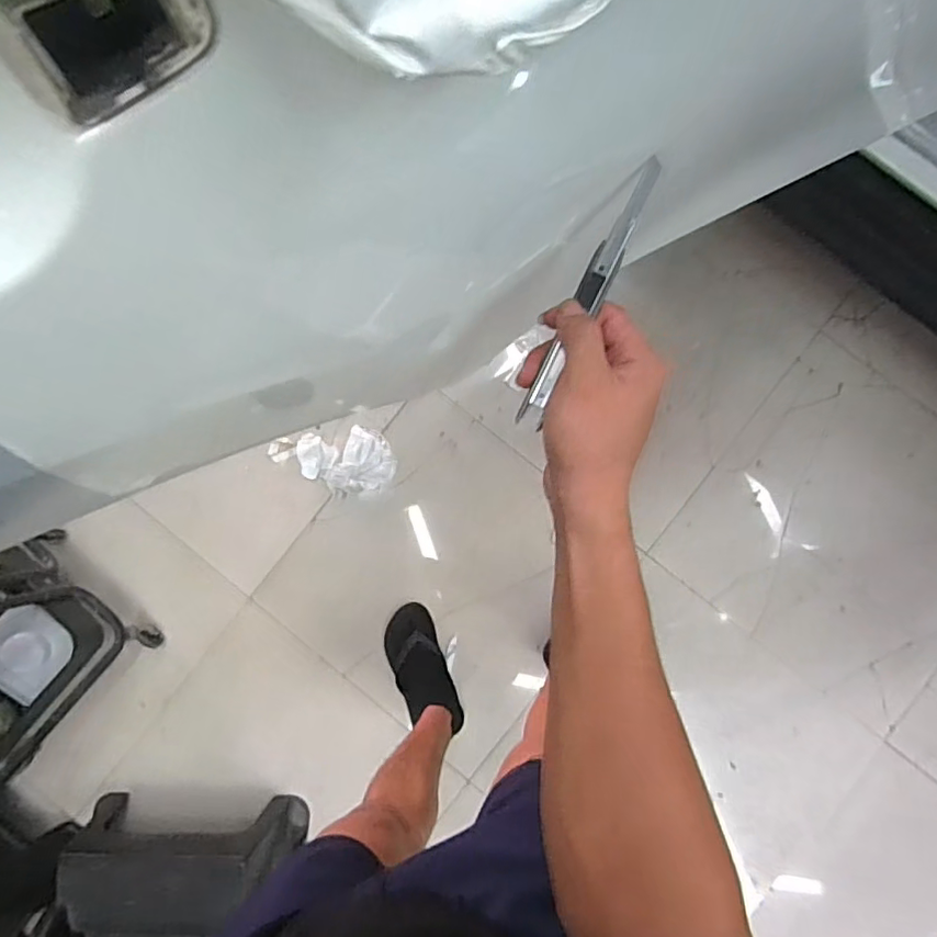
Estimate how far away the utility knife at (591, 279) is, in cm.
38.3
